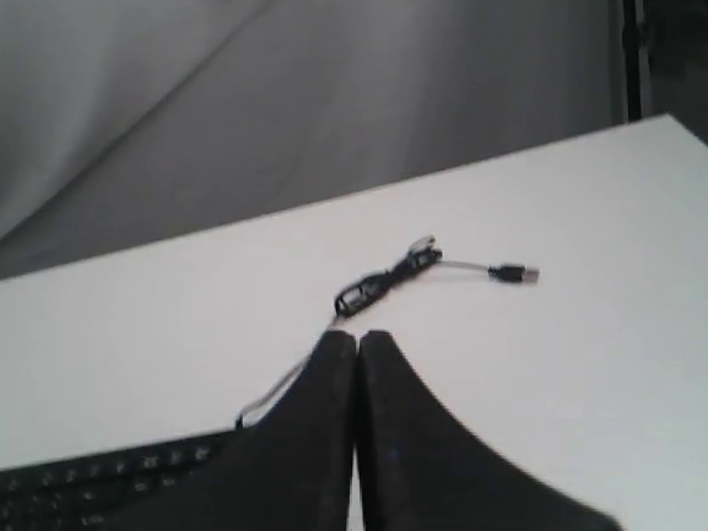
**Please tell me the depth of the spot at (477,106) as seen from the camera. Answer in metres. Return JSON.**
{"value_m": 1.147}

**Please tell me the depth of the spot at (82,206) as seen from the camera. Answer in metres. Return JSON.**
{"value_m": 1.233}

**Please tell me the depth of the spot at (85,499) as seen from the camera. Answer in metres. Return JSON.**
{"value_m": 0.414}

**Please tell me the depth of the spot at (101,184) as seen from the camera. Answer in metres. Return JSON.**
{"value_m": 1.208}

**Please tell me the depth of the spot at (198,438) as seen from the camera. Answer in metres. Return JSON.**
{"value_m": 0.428}

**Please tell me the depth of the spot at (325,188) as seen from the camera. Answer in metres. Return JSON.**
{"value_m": 1.237}

